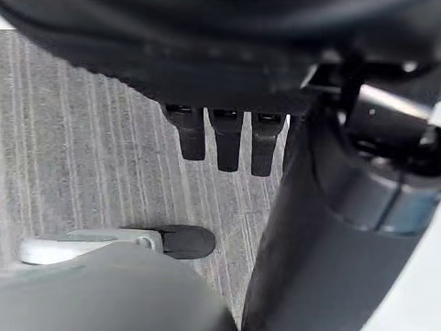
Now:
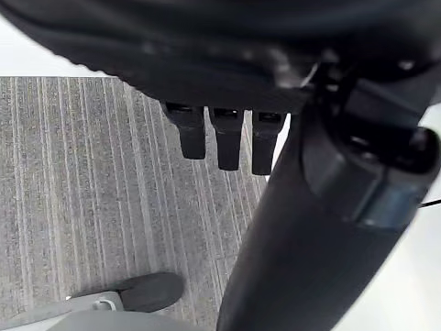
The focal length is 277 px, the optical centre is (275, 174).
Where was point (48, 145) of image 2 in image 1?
[93, 98]
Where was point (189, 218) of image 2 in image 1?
[221, 174]
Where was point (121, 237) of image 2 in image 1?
[161, 186]
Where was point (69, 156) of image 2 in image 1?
[113, 109]
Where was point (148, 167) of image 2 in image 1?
hidden
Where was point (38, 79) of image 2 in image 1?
hidden
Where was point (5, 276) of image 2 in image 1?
[57, 216]
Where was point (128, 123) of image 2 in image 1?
hidden
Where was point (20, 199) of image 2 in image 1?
[70, 146]
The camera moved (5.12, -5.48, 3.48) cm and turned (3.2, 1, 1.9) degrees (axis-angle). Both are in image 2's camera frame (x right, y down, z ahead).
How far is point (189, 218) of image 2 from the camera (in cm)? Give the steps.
Match in image 1: (221, 174)
Lens distortion: small
Without the rotation = (221, 174) rotated by (-3.2, -1, -1.9) degrees = (216, 191)
Shift in x = 216 - 189 = 27 px
Pixels from centre = 216 - 275 = -59 px
Depth = (focal length * move right - pixels from centre * move ahead) / shift = (277 * 5.12 - (-59) * 3.48) / 27 = (1418.24 - (-205.32)) / 27 = 1623.56 / 27 = 60.1 cm
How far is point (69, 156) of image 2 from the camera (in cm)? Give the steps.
Match in image 1: (113, 109)
Lens distortion: small
Without the rotation = (113, 109) rotated by (-3.2, -1, -1.9) degrees = (106, 130)
Shift in x = 106 - 69 = 37 px
Pixels from centre = 106 - 275 = -169 px
Depth = (focal length * move right - pixels from centre * move ahead) / shift = (277 * 5.12 - (-169) * 3.48) / 37 = (1418.24 - (-588.12)) / 37 = 2006.36 / 37 = 54.2 cm
